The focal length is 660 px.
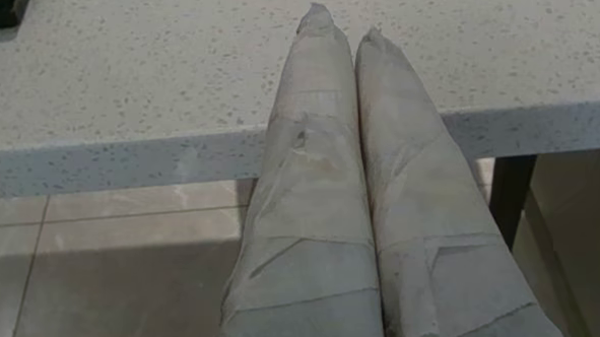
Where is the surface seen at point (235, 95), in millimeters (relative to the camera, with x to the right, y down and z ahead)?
(-35, -39, 346)

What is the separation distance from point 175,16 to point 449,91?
169 millimetres

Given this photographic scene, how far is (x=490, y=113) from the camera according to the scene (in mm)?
336

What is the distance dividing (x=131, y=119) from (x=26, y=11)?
124 mm

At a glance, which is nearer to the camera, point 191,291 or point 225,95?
point 225,95

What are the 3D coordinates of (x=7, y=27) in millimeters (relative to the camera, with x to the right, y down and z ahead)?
(-178, -86, 386)

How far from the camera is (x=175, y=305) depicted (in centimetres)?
119.4

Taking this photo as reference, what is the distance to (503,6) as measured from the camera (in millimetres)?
381

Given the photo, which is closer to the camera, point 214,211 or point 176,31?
point 176,31

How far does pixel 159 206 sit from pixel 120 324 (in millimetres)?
247

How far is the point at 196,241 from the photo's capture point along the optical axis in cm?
127.2

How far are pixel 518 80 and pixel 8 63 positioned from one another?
285 mm

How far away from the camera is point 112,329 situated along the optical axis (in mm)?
1170

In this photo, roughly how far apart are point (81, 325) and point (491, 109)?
1020 mm

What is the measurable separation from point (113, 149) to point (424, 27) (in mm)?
187

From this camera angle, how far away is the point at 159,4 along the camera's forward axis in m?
0.40

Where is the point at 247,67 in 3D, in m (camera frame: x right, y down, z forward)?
(-0.029, -0.057, 0.358)

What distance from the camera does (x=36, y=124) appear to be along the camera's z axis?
0.34 meters

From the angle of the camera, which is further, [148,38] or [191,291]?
[191,291]

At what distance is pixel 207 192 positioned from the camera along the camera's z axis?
1.35 metres

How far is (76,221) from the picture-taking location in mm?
1307
